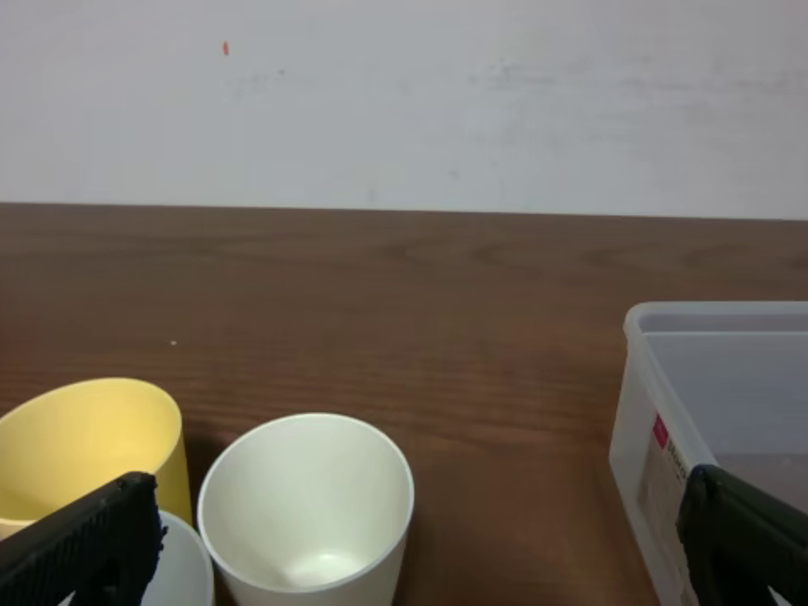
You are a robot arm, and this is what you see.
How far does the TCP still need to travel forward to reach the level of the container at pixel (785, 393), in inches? 6.9in
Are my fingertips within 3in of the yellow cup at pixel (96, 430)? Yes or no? No
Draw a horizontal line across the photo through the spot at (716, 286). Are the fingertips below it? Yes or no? Yes
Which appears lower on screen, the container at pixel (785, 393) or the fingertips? The fingertips
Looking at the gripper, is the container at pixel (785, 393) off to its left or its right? Right
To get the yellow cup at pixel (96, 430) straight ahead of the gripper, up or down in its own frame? Down
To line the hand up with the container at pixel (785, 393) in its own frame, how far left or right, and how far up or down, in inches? 8.1in to the right; 4.0in down
